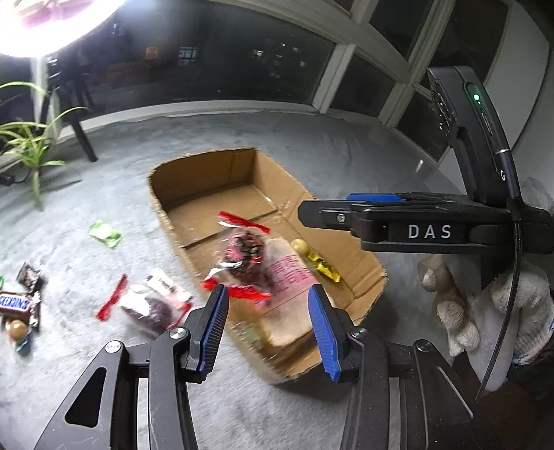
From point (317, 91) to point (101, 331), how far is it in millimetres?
925

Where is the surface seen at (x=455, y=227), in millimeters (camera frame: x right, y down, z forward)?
(77, 0, 74)

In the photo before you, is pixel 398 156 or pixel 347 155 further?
pixel 398 156

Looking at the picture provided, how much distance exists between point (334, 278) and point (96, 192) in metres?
0.350

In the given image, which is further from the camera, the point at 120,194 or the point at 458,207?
the point at 120,194

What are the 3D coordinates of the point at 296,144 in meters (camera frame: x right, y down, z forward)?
(0.048, -0.197, 0.527)

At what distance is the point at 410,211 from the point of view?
0.083 meters

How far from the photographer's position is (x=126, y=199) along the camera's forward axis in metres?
0.260

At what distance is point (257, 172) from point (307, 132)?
352 mm

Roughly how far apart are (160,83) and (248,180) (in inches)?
14.21

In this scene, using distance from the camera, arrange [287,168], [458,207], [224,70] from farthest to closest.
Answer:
[224,70]
[287,168]
[458,207]

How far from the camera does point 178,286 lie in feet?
0.688

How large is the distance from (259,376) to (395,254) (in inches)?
12.09

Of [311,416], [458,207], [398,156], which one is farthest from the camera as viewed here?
[398,156]

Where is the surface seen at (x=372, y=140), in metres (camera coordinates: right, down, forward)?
(0.396, -0.351, 0.826)

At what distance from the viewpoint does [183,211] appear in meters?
0.270

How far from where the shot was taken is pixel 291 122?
63.0 cm

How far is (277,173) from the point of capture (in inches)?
12.19

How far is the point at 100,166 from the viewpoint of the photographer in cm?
28.3

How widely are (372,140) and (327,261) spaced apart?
0.742m

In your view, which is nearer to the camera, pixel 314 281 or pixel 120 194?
pixel 314 281

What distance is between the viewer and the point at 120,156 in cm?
31.4

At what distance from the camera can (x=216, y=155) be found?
0.285m
